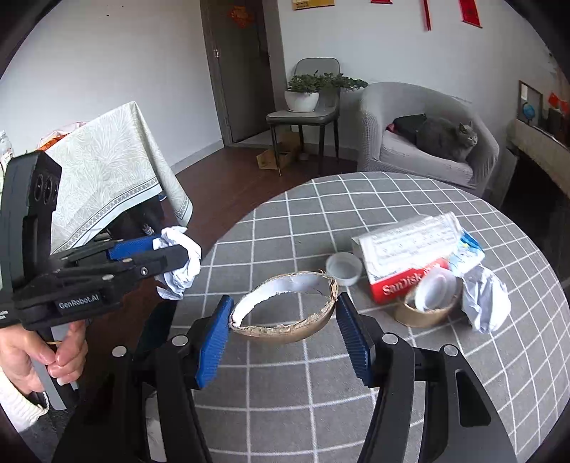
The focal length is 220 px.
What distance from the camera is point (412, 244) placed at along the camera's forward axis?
0.123 metres

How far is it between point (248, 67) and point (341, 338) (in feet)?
8.968

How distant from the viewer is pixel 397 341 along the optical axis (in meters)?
0.069

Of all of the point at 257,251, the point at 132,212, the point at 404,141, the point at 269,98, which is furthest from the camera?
the point at 269,98

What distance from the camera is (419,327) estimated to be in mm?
134

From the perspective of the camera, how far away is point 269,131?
247.4 cm

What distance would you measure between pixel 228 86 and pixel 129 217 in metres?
1.749

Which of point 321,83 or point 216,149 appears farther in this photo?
point 216,149

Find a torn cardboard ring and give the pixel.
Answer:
(285, 306)

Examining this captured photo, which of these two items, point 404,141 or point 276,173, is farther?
point 276,173

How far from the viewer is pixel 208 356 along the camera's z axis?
73mm

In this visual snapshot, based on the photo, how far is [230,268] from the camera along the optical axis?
0.199 meters

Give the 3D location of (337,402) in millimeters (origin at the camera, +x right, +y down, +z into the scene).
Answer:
(33, 101, 106)

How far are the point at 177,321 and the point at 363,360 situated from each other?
0.498 feet

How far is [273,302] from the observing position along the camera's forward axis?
0.554ft

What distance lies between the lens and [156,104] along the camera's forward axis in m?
1.372

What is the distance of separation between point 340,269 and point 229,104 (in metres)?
2.406

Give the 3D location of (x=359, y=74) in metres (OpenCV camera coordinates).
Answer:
(0.506, -1.115, 1.092)
